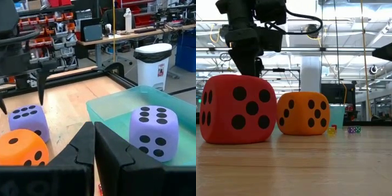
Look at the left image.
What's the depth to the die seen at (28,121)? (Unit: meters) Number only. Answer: 0.38
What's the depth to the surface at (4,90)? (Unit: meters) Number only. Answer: 0.72
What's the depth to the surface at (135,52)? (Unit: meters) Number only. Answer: 2.72
